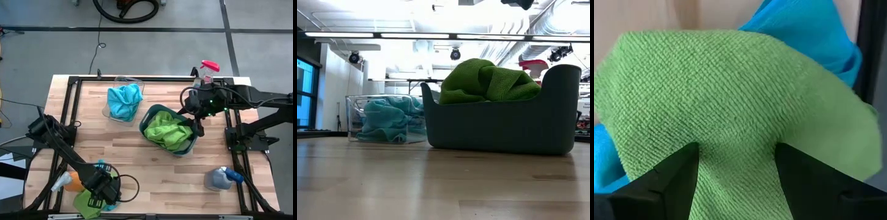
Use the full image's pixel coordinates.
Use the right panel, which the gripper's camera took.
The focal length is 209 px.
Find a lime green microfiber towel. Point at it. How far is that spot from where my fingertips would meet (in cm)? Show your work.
Where the fingertips would meet: pixel (740, 153), depth ~ 11.0 cm
Lime green microfiber towel: pixel (726, 103), depth ~ 10.0 cm
Forward = object depth - fingertip depth = 10.0 - 11.0 = -1.0 cm
Right of the fingertips ~ -0.8 cm
Down from the fingertips ~ -2.6 cm
Distance = sqrt(forward**2 + right**2 + down**2) = sqrt((-1.0)**2 + (-0.8)**2 + (-2.6)**2) = 2.9 cm
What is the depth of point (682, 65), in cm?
9.9
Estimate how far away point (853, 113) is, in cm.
11.9
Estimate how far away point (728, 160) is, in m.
0.108
